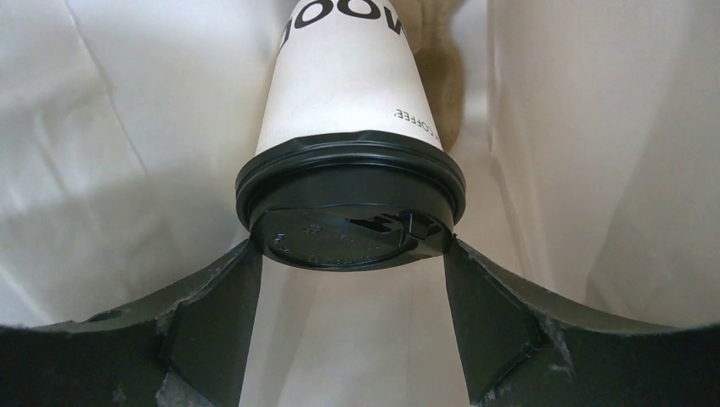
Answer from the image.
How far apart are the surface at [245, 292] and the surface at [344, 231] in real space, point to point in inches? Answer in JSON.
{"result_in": 1.5}
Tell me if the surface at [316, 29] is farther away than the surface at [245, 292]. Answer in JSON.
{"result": true}
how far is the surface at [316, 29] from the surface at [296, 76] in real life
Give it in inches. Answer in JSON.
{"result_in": 1.1}
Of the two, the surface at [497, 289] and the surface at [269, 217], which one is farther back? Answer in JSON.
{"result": "surface at [269, 217]"}
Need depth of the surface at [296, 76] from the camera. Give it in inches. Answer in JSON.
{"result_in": 5.8}
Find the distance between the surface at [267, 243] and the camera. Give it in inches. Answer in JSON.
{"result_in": 5.3}
